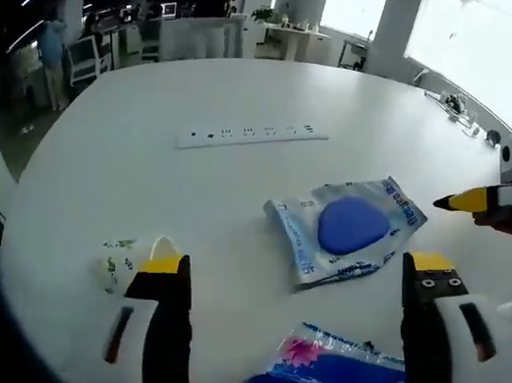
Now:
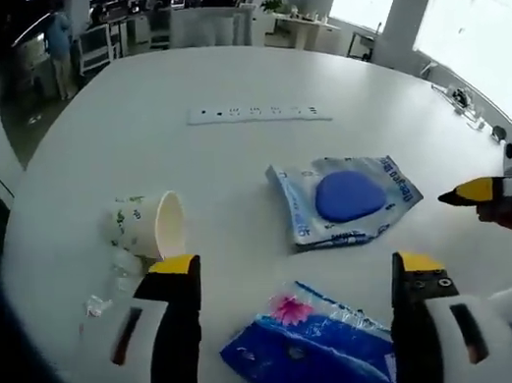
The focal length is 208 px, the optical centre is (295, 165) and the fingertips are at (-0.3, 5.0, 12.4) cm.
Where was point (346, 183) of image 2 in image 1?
[348, 210]
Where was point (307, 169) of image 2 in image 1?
[307, 199]
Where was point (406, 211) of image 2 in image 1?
[410, 235]
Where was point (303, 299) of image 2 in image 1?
[312, 339]
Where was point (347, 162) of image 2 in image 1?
[348, 187]
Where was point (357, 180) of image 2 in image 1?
[359, 206]
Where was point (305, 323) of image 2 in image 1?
[316, 363]
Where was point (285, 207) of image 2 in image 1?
[286, 243]
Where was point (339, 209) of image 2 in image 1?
[342, 240]
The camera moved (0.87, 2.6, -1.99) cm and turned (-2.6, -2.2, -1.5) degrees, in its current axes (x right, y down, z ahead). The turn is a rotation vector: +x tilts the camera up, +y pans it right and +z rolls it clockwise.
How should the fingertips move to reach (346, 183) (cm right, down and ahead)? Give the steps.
Same point in image 1: (348, 210)
Lens distortion: too large to triangulate
Estimated depth ≈ 28.4 cm
Right of the camera = (x - centre x) · depth / focal length = (346 - 295) · 28.4 / 208 = 7.0 cm
Down from the camera = (y - centre y) · depth / focal length = (183 - 165) · 28.4 / 208 = 2.5 cm
From the fingertips = (right, down, depth) - fingertips = (7.0, 2.5, 28.4) - (-0.3, 5.0, 12.4) = (7.3, -2.5, 16.0) cm
Between the fingers? no
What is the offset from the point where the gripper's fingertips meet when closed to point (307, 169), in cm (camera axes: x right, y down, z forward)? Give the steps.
Same point in image 1: (307, 199)
Lens distortion: small
Without the rotation = (307, 199) rotated by (2.6, 2.2, 1.5) degrees = (314, 190)
Disparity in y = 190 - 169 = 21 px
Pixels from centre = 190 - 165 = 25 px
Depth = (focal length · move down - pixels from centre · move ahead) / disparity = (208 · 2.6 - 25 · (-1.99)) / 21 = (540.8 - (-49.75)) / 21 = 590.55 / 21 = 28.1 cm
Right of the camera = (x - centre x) · depth / focal length = (307 - 295) · 28.1 / 208 = 1.6 cm
Down from the camera = (y - centre y) · depth / focal length = (169 - 165) · 28.1 / 208 = 0.5 cm
From the fingertips = (right, down, depth) - fingertips = (1.6, 0.5, 28.1) - (-0.3, 5.0, 12.4) = (1.9, -4.5, 15.7) cm
Between the fingers? no
